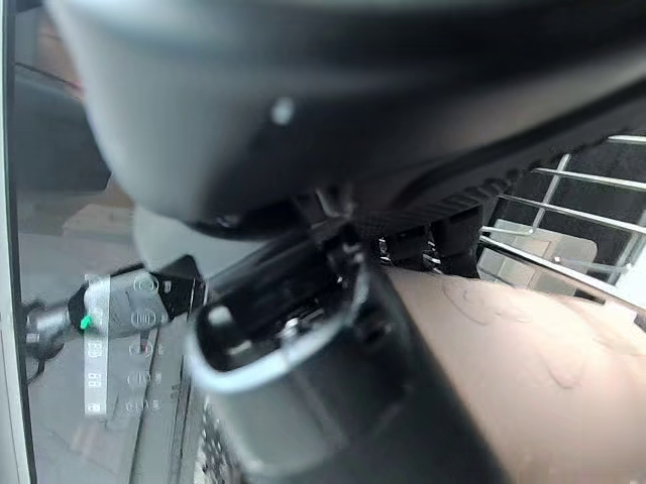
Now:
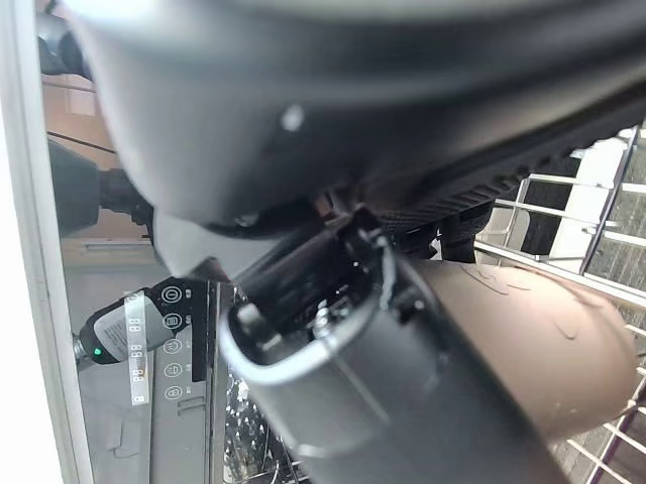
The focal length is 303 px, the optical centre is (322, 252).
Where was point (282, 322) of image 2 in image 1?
moved
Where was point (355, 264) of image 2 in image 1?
moved
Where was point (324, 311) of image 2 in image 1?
moved
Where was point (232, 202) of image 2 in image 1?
on the gripper
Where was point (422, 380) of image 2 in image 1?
moved
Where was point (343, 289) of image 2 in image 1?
moved
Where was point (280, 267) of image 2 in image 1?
moved
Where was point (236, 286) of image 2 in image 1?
moved
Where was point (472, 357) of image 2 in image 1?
on the gripper
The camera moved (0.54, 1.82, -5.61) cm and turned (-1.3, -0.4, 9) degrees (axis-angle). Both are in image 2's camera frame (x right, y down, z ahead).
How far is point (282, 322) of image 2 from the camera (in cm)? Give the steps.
Same point in image 1: it moved, so can't triangulate
Depth by eye ≈ 7.0 cm
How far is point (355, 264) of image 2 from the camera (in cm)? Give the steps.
Same point in image 1: it moved, so can't triangulate
Depth by eye ≈ 6.9 cm
